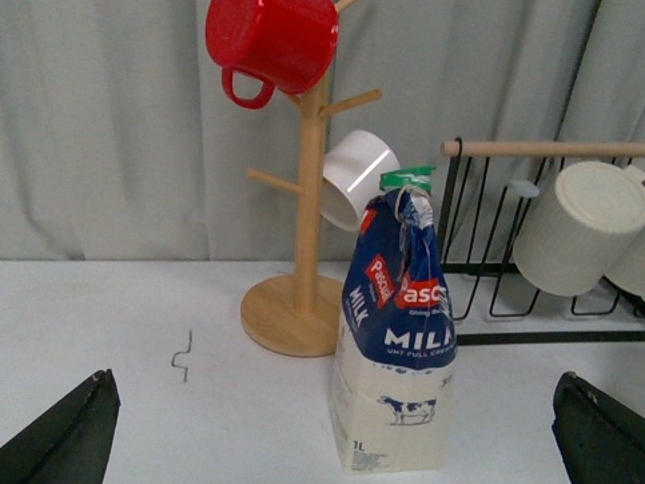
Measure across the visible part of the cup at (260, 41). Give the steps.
Actual size ≈ 9.0 cm
Opposite edges: (206, 23), (327, 65)
Size in pixels = √((327 − 206)² + (65 − 23)²) = 128 px
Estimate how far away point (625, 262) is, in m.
0.46
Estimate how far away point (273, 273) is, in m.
0.61
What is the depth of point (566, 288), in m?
0.47
